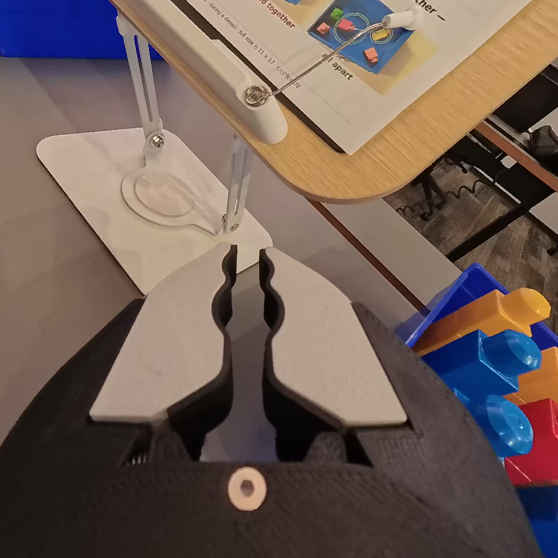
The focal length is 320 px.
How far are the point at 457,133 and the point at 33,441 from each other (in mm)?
195

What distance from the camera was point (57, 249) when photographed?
23.9cm

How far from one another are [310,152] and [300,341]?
0.385 feet

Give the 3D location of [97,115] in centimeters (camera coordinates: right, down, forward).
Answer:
(-21.9, -19.7, 35.1)

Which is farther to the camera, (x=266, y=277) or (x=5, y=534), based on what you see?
(x=266, y=277)

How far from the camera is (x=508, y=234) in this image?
331.7 centimetres

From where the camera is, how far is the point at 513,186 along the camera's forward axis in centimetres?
139.4

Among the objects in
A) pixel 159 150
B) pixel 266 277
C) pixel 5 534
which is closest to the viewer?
pixel 5 534

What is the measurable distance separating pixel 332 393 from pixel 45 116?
409mm

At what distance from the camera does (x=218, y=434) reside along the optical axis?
0.742 feet

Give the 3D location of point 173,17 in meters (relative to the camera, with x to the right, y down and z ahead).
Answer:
(-0.057, -0.140, 0.158)

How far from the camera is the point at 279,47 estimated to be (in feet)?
0.569

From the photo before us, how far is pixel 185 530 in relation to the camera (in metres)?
0.046

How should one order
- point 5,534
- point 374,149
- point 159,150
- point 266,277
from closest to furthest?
point 5,534
point 266,277
point 374,149
point 159,150

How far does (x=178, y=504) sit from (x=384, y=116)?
0.178 meters

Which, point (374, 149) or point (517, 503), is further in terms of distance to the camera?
point (374, 149)

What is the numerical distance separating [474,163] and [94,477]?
1785 mm

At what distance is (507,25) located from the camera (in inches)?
6.36

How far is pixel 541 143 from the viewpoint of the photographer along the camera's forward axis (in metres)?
1.363

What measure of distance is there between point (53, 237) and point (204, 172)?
0.629ft

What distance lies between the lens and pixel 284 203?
0.429 m

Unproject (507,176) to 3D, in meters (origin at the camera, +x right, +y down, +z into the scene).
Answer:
(0.921, -0.428, 1.392)

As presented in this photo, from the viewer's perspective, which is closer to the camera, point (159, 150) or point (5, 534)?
point (5, 534)
